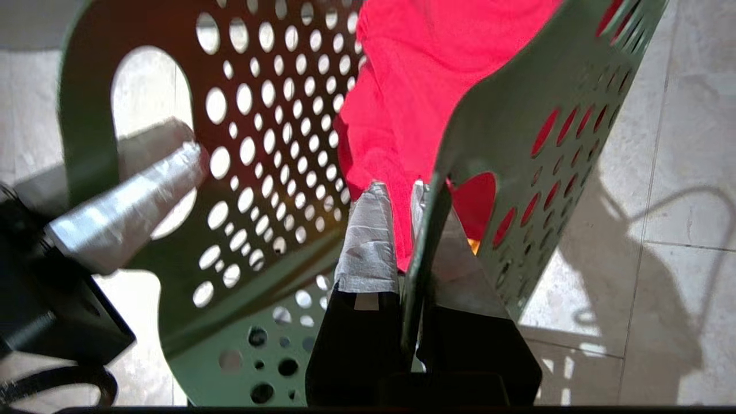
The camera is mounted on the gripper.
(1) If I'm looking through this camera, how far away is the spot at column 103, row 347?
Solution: Its depth is about 16.7 cm.
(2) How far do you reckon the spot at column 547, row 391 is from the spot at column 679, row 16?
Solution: ~66.2 cm
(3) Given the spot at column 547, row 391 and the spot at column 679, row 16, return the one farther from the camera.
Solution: Farther: the spot at column 547, row 391
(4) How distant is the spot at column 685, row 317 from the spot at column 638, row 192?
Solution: I get 21.4 cm.
